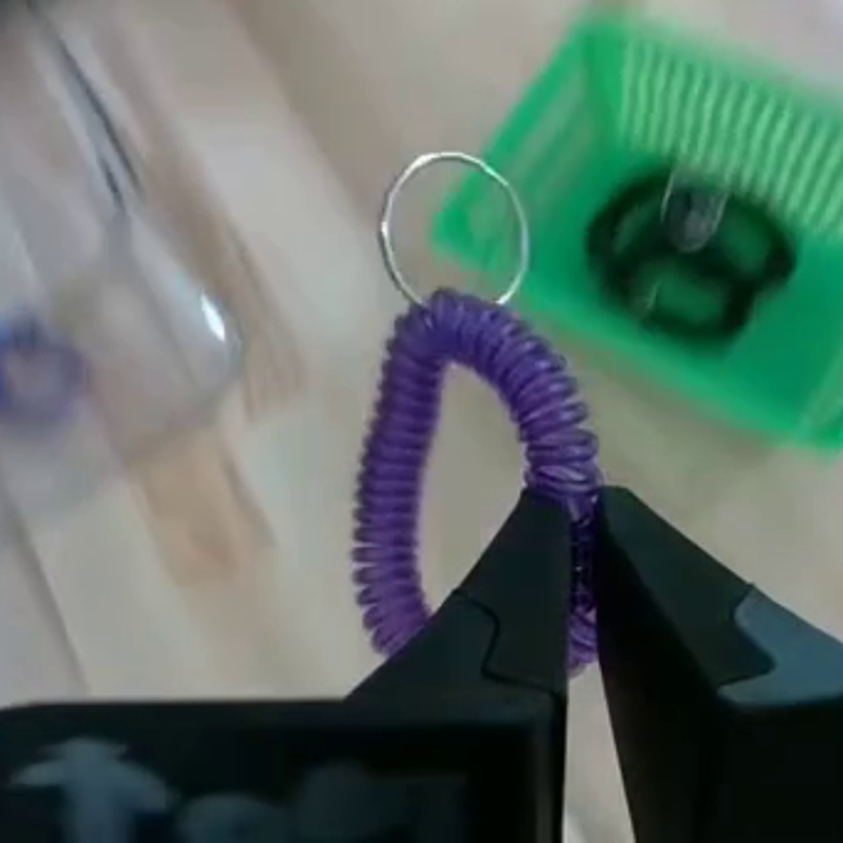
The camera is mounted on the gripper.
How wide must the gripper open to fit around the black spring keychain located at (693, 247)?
2.7 inches

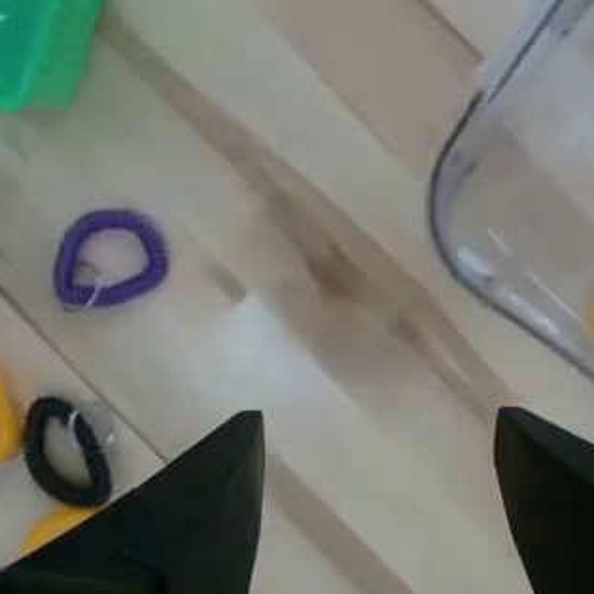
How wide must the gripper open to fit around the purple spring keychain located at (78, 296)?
2.0 inches

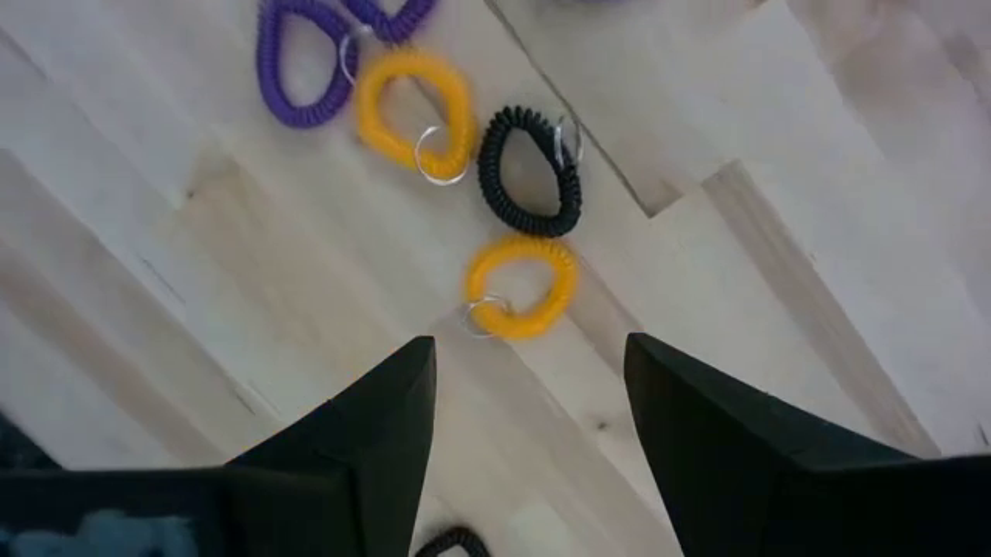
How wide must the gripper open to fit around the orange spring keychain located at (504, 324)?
2.0 inches

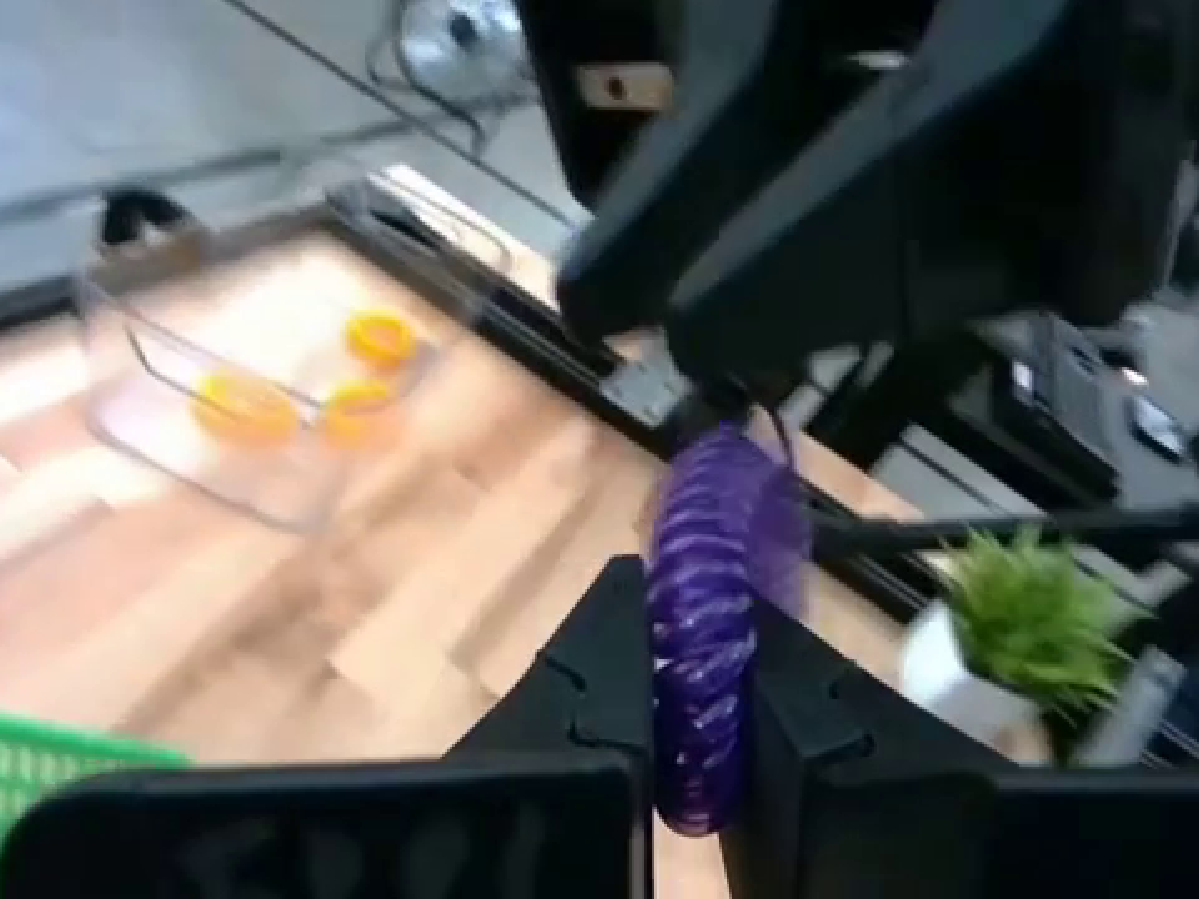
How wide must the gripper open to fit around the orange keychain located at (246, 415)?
2.4 inches

